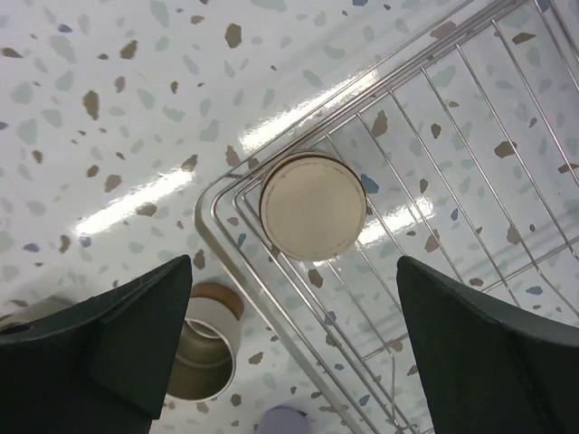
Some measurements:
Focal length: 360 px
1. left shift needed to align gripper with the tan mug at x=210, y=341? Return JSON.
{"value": true}
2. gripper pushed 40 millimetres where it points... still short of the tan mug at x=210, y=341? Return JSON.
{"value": true}
